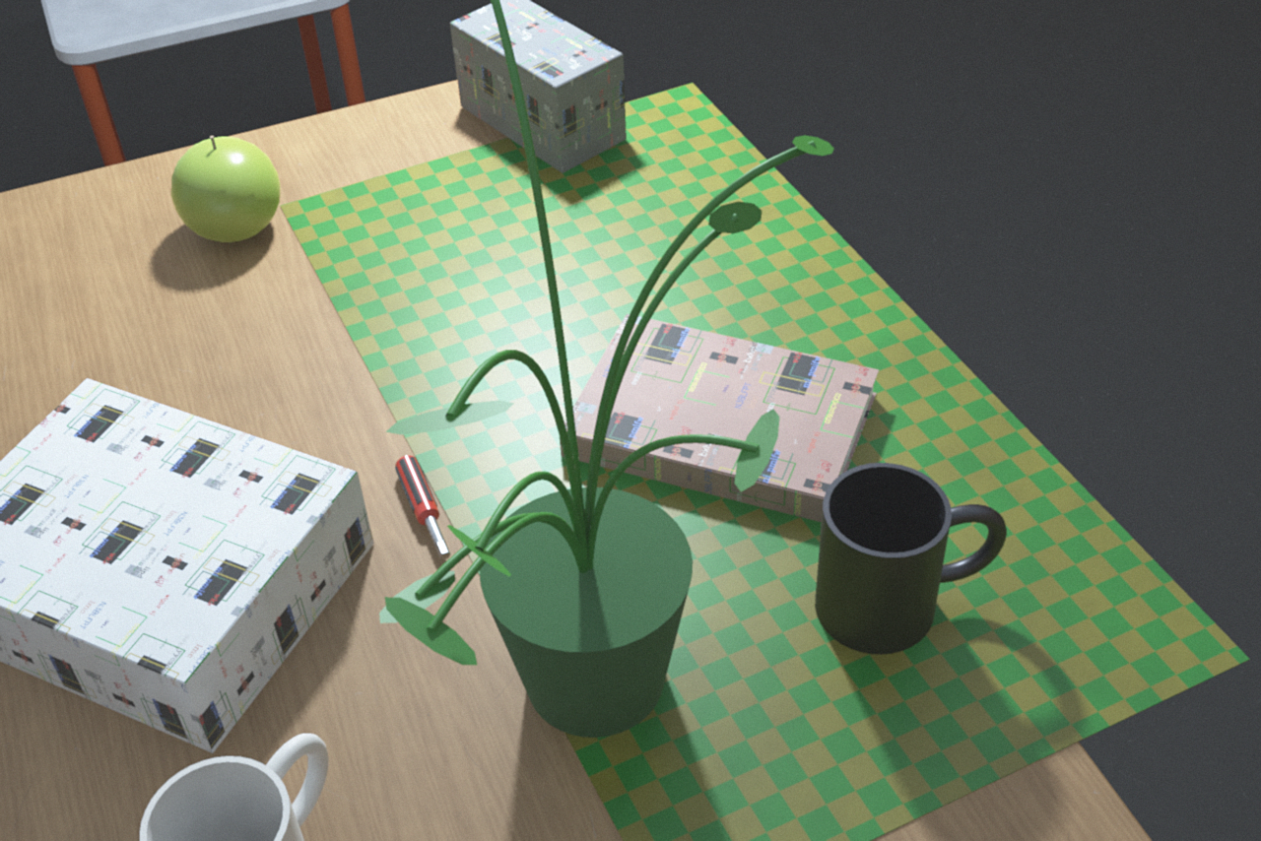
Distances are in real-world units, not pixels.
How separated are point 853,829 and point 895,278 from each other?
178.0 centimetres

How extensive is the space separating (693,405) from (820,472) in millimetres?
94

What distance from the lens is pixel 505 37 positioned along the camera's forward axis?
64.6 cm

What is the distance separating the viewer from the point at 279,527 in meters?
0.828

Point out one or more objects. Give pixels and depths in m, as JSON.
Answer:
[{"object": "screwdriver", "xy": [422, 500], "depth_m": 0.905}, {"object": "mug", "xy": [888, 584], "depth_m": 0.789}]

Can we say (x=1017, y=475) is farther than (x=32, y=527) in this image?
Yes

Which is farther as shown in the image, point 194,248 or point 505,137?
point 505,137

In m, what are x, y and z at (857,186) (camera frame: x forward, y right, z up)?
(2.632, 0.393, 0.405)

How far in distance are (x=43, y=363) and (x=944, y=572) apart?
610 millimetres

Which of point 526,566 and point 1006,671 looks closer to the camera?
point 526,566

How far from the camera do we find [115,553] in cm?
81.8

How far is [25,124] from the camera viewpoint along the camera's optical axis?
9.365ft

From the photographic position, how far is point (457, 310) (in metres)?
1.048

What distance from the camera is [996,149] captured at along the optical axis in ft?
8.848

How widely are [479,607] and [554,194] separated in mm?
391

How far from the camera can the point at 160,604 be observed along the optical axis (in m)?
0.793

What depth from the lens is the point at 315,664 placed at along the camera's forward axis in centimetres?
84.0

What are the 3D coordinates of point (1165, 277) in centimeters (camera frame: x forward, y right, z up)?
(243.3, 85.6, 22.9)
